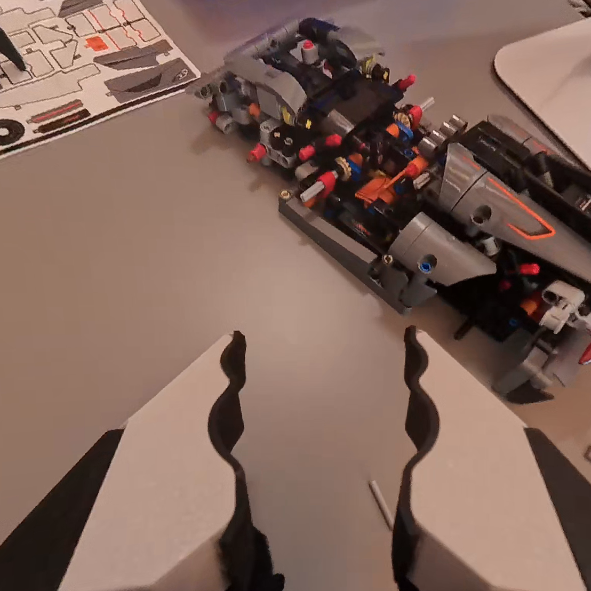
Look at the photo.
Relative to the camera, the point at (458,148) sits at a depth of 8.3 in.
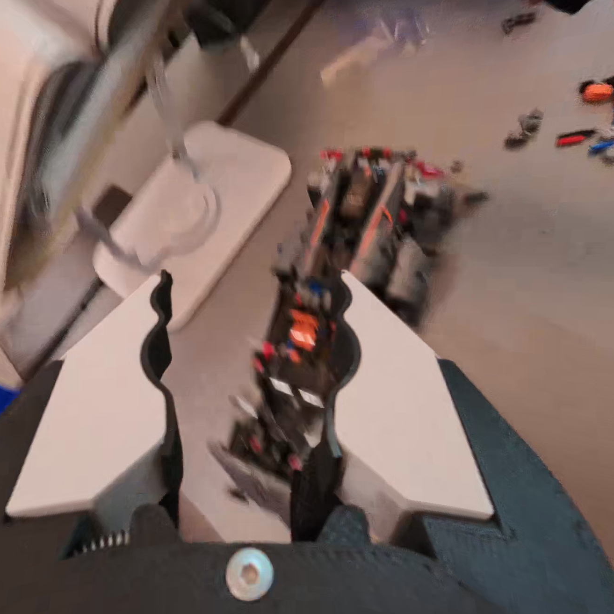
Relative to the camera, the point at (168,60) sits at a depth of 23.3 in.
